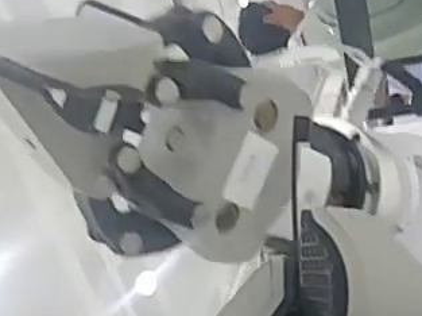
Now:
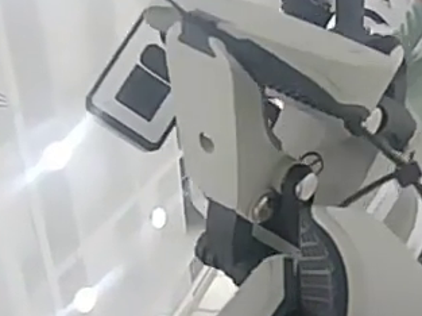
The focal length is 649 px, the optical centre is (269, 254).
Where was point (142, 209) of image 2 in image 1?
hidden
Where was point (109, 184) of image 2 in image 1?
hidden
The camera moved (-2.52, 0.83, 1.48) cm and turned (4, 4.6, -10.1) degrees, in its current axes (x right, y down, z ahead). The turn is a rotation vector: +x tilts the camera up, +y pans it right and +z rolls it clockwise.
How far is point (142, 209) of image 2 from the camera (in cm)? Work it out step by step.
Match in image 1: hidden, so can't triangulate
Estimated depth ≈ 632.7 cm
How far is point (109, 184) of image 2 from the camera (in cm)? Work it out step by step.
Match in image 1: hidden, so can't triangulate
Estimated depth ≈ 585.4 cm
